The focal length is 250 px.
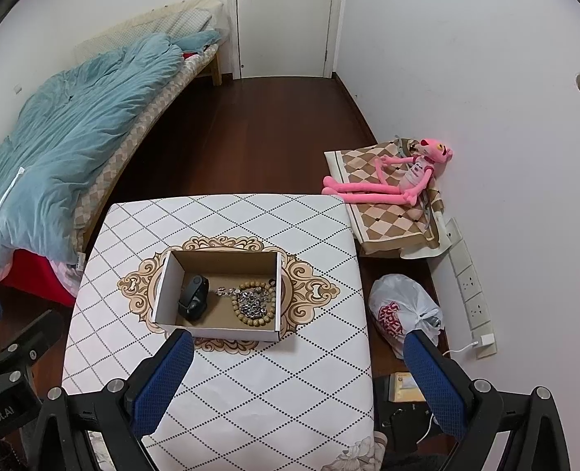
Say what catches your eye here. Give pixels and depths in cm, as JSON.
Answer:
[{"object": "pink plush toy", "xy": [414, 178], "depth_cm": 76.7}, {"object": "brown checked cushion", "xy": [385, 221], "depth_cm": 80.1}, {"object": "white plastic bag", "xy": [402, 312], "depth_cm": 65.5}]

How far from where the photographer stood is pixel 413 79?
2.743 ft

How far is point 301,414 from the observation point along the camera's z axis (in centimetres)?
30.0

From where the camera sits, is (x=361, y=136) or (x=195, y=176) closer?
(x=195, y=176)

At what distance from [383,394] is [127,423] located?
82.2 cm

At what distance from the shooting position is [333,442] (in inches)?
10.71

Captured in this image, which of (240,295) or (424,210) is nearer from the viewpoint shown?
(240,295)

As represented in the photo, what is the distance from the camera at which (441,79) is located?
64.8 cm

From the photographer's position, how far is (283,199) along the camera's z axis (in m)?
0.54

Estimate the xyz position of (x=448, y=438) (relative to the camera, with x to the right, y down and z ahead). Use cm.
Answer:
(54.4, 68.1, 52.3)

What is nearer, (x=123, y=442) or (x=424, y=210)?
(x=123, y=442)

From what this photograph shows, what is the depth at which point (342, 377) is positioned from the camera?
0.33m

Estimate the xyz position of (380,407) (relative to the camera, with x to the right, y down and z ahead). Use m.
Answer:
(0.283, 0.534, 0.621)

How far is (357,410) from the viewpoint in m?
0.30

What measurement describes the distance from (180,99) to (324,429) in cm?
242.2

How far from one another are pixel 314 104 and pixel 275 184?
96.2cm

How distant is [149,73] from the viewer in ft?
2.80

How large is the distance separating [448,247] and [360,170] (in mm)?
434
